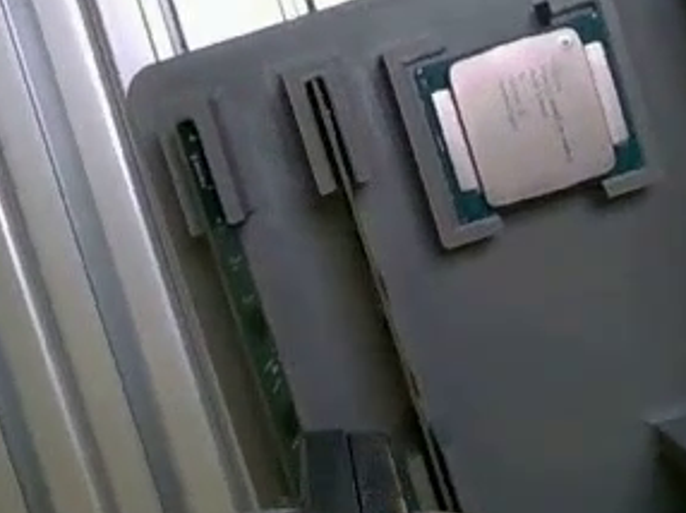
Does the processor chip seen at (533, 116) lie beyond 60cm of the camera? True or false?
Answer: false
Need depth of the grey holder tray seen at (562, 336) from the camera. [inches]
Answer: 11.1in
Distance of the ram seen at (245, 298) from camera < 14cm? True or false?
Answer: false
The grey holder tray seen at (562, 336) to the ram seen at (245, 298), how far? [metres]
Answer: 0.094m
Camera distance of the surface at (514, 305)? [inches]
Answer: 11.1in
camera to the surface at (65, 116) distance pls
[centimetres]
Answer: 27.9cm
